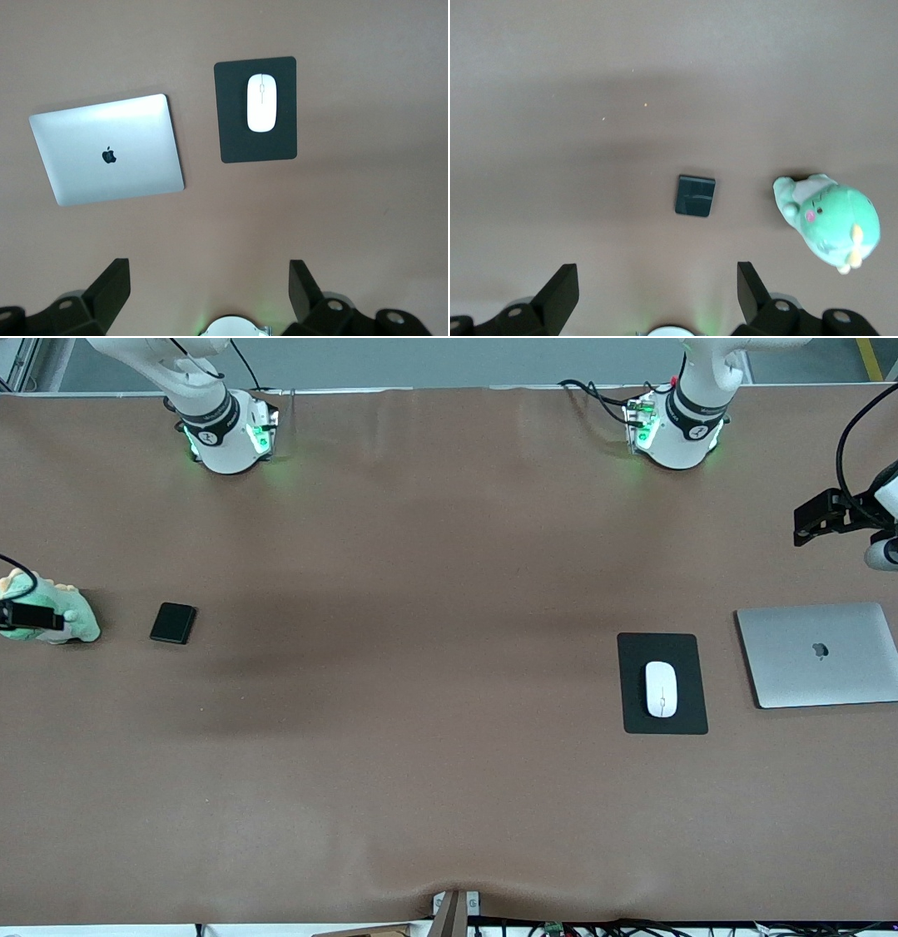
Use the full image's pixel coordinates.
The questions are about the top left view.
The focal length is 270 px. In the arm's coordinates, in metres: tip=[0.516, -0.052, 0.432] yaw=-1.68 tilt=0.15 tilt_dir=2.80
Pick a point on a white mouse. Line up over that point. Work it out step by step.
White mouse: pixel (262, 103)
Going straight down, the gripper lands at: (228, 152)
Error right in the picture ≈ 0.068 m
Error up in the picture ≈ 0.102 m
Picture right, in the arm's axes = (cos(yaw), sin(yaw)) = (cos(-1.68), sin(-1.68)) = (-0.109, -0.994)
Picture up, in the arm's axes = (-sin(yaw), cos(yaw)) = (0.994, -0.109)
Move = error right · picture right + error up · picture up = 0.068 · (-0.109, -0.994) + 0.102 · (0.994, -0.109) = (0.094, -0.079) m
New position = tip + move = (0.516, -0.052) + (0.094, -0.079) = (0.610, -0.131) m
Distance to move = √(0.094² + (-0.079)²) = 0.123 m
Lined up already (within 0.02 m)? 0.123 ≥ 0.02, so no
